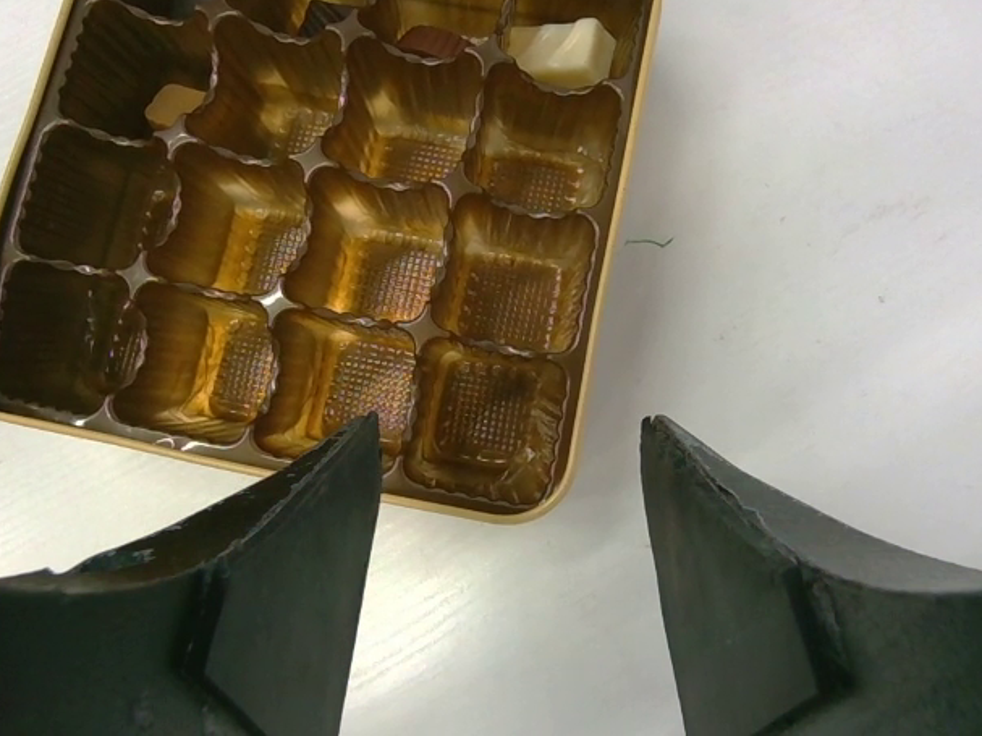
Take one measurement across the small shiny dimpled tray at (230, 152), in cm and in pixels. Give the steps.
Real size ≈ 17.8 cm
Edges: (21, 136), (611, 247)
Apparent size = √((611 − 21)² + (247 − 136)²) = 600 px
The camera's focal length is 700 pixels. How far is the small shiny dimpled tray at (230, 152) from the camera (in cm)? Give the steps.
Distance = focal length × real size ÷ apparent size = 700 × 17.8 ÷ 600 = 20.8 cm
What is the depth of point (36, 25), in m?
0.276
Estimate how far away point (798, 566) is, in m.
0.071
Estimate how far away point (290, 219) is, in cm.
24.4
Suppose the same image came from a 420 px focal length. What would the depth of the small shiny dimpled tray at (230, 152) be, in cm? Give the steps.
Distance = focal length × real size ÷ apparent size = 420 × 17.8 ÷ 600 = 12.5 cm
